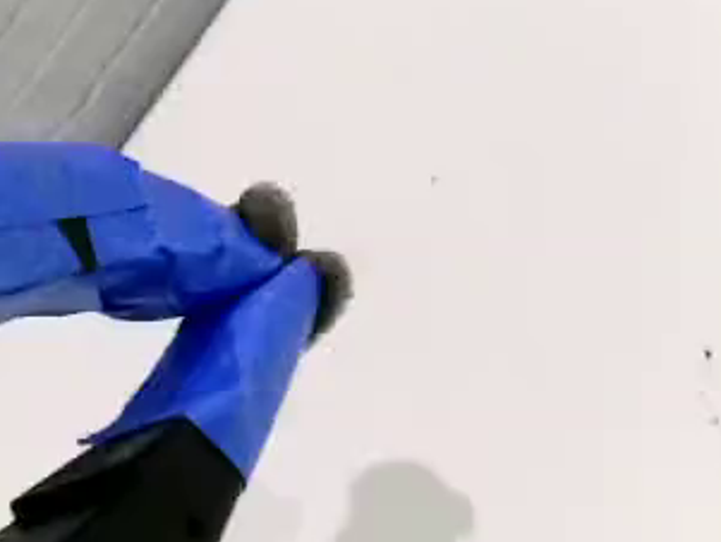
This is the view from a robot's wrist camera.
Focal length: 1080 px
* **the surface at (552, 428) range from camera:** 17.8 cm
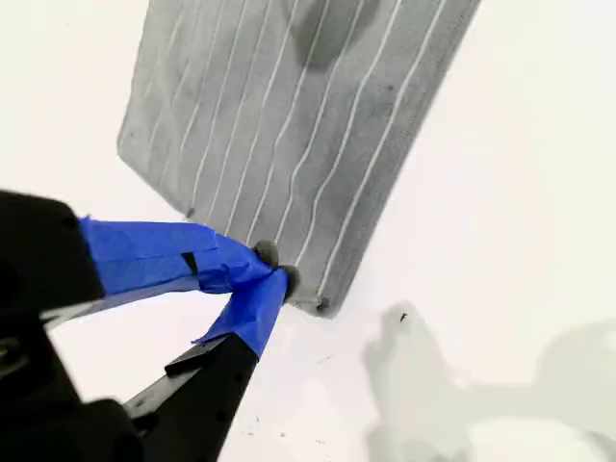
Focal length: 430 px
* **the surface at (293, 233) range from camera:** 28.1 cm
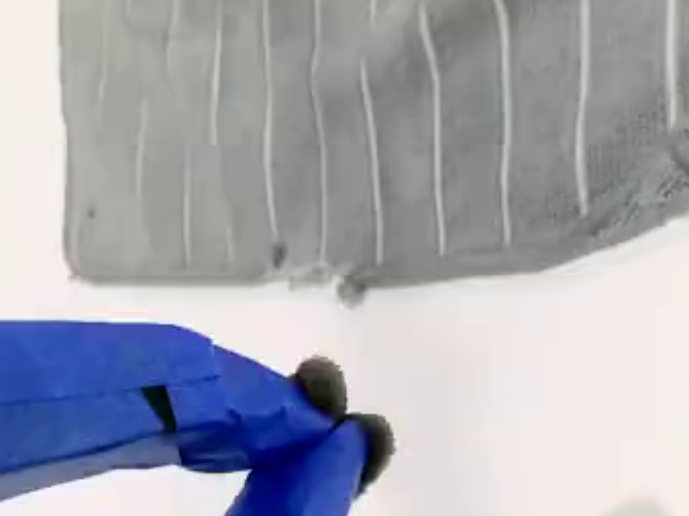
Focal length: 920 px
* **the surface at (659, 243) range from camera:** 23.4 cm
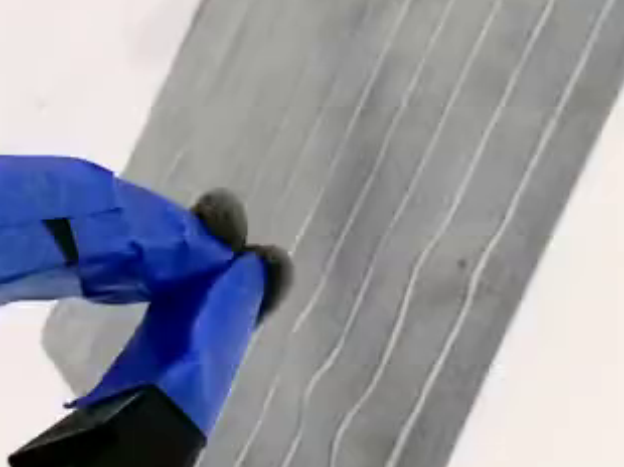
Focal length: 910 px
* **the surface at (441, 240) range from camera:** 29.9 cm
